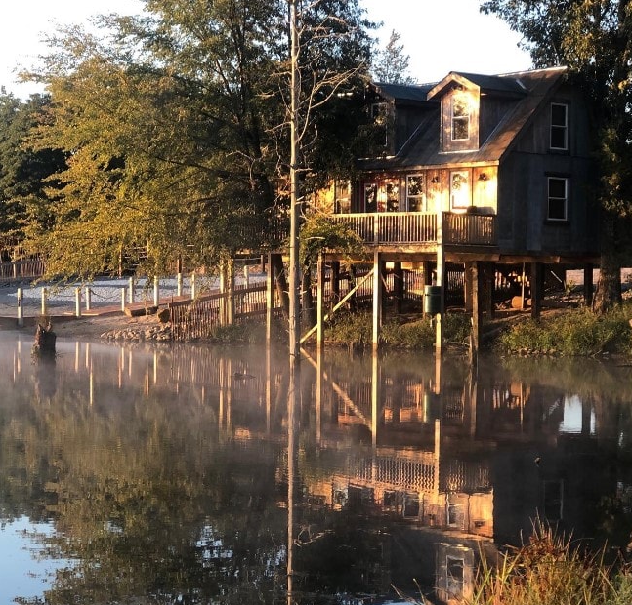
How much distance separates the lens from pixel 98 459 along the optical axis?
18.6 m

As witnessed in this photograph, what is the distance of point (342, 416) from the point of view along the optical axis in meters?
23.4

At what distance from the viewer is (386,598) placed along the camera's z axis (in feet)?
36.6

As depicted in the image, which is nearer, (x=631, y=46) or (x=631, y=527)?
(x=631, y=527)

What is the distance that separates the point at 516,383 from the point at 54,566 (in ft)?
63.0

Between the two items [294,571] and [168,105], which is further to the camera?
[168,105]

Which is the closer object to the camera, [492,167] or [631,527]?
[631,527]

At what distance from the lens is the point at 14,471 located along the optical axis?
17489 millimetres

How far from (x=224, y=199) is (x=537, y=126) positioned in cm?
1170

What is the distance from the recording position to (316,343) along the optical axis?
4077 cm

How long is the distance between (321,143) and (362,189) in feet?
10.3

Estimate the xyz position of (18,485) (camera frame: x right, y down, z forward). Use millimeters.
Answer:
(-4519, 2778, 16461)

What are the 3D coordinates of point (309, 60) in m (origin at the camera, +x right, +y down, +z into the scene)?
(-0.24, -8.59, 38.47)

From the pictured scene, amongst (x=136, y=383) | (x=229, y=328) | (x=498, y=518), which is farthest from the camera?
(x=229, y=328)

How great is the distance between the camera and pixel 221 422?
2272 centimetres

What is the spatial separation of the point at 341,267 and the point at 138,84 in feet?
45.0

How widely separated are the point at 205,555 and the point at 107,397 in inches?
566

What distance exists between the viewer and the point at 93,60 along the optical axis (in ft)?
131

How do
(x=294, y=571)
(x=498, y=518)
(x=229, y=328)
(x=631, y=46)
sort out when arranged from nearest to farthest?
1. (x=294, y=571)
2. (x=498, y=518)
3. (x=631, y=46)
4. (x=229, y=328)

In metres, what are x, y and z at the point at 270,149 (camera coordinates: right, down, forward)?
(-1.74, -5.79, 41.05)

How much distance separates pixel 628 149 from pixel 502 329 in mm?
7558

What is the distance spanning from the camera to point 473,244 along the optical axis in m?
36.6

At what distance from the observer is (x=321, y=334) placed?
39.4m
